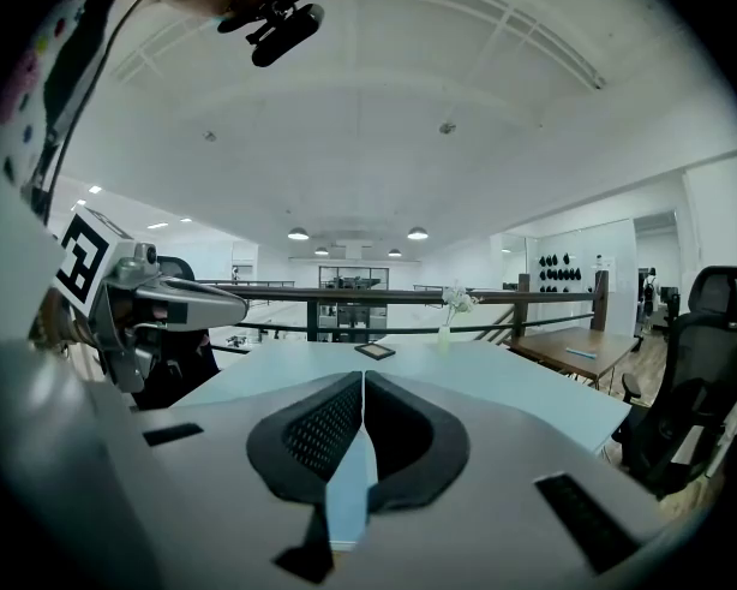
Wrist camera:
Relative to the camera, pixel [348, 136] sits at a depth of 2.6 m.
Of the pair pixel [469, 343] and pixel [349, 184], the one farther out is pixel [349, 184].
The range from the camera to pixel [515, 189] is 2.4 m.
